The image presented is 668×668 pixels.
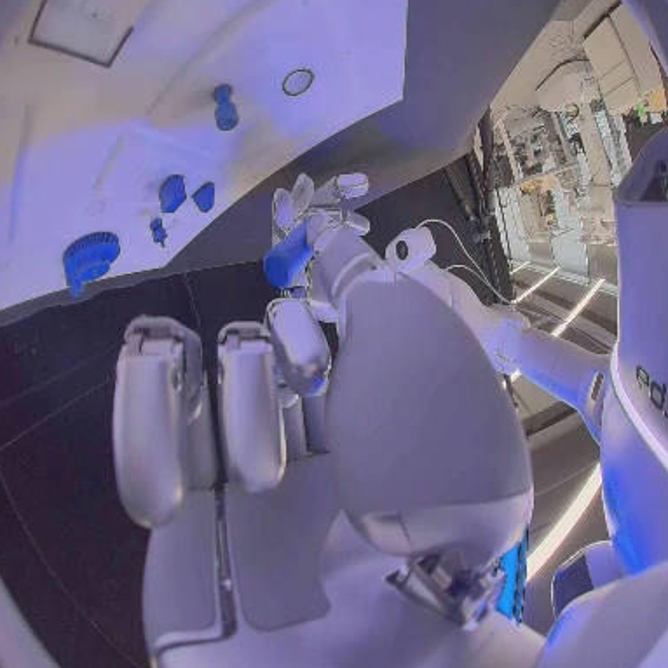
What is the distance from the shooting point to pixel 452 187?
555 millimetres

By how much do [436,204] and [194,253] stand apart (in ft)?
1.971

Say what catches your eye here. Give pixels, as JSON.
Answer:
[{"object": "gear", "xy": [89, 260]}]

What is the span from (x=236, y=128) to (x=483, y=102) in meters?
0.329

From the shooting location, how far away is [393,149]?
30.6 cm

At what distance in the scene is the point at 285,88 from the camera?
0.119 m

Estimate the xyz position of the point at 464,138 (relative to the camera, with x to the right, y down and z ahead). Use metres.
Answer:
(0.254, -0.303, 0.347)

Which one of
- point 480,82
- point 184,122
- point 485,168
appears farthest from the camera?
point 485,168

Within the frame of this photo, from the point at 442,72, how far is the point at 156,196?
27.7 centimetres

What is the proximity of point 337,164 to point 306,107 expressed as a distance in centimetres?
15.1

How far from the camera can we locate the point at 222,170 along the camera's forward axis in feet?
0.579

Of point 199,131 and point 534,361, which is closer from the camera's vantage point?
point 199,131

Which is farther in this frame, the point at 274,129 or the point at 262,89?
the point at 274,129

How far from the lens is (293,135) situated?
0.593ft

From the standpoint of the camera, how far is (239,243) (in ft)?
1.387

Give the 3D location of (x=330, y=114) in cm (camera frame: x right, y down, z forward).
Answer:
(-0.5, -15.6, 17.2)

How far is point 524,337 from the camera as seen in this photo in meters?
0.380

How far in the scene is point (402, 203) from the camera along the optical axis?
0.581 m
